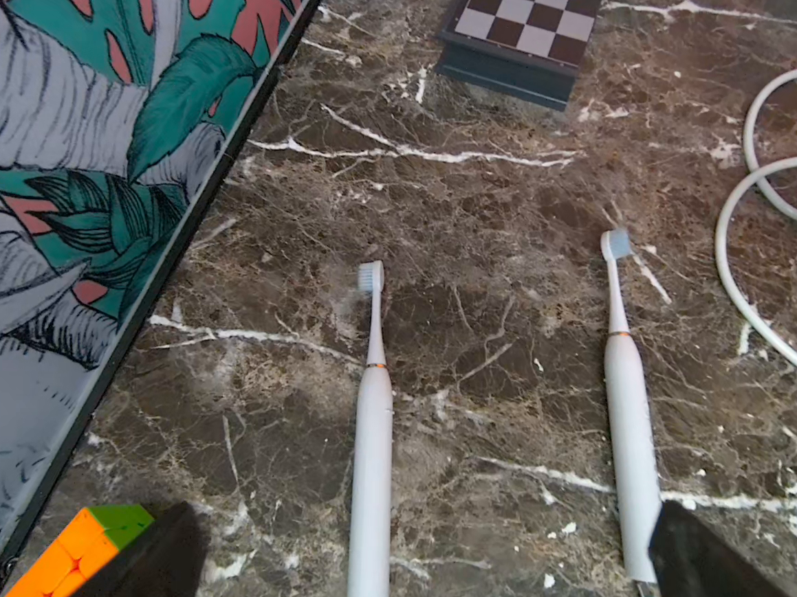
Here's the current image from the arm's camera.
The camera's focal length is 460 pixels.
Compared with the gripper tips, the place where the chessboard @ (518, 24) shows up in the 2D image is higher.
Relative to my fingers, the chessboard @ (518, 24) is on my right.
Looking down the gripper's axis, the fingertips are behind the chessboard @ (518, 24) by 38.6 cm.
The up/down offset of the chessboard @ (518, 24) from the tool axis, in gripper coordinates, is 8.2 cm up.
